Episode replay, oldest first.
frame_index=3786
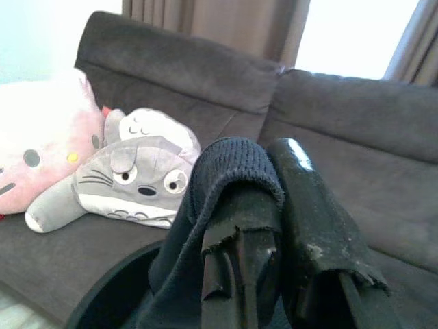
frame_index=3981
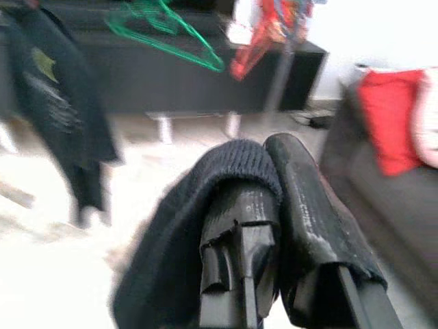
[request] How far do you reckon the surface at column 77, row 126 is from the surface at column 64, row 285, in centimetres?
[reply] Around 53.5 cm.
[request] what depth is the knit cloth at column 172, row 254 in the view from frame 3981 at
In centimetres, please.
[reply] Close to 7.4 cm.
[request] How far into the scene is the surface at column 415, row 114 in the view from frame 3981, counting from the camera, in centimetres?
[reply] 86.9 cm.
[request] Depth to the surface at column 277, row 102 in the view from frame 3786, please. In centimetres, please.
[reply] Approximately 95.0 cm.
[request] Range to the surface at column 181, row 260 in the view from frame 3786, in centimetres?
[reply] I'd estimate 7.5 cm.
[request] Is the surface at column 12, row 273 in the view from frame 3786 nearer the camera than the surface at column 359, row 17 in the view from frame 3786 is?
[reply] Yes.
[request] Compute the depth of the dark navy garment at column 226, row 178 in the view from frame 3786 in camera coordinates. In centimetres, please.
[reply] It's about 6.2 cm away.
